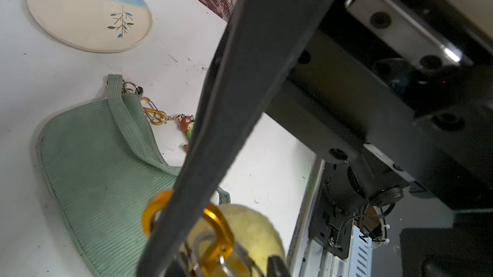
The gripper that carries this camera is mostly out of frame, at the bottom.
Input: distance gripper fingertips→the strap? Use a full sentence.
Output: The distance from the fingertips to the strap is 11.9 inches.
